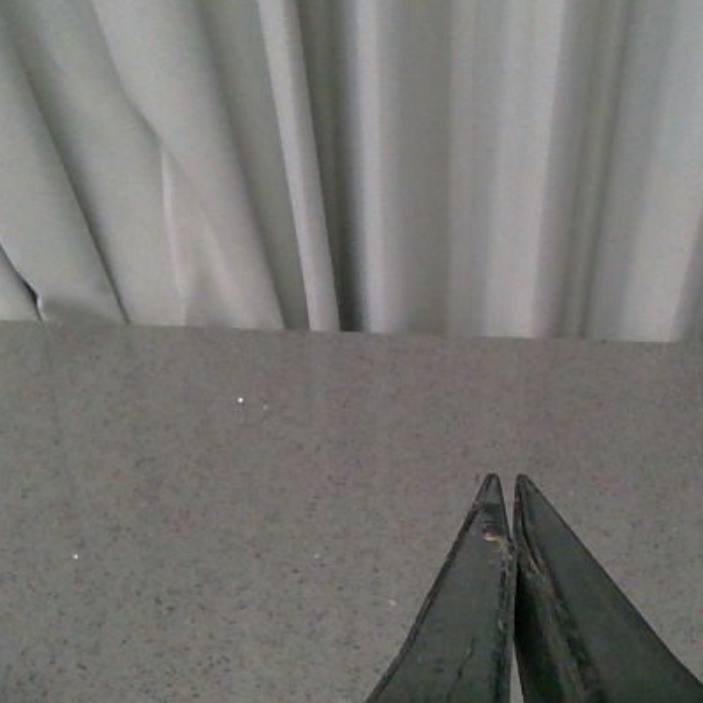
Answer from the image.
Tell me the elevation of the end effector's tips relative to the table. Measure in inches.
11.0 in

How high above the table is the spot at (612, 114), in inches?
7.7 in

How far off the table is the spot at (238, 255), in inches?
3.1 in

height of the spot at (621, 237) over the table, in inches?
3.4 in

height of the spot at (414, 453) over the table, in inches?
0.0 in

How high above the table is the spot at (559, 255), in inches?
3.0 in

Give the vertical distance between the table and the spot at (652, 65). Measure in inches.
9.5 in

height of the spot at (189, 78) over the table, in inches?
9.2 in

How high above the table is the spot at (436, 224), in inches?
3.6 in

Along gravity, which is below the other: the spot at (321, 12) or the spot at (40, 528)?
the spot at (40, 528)

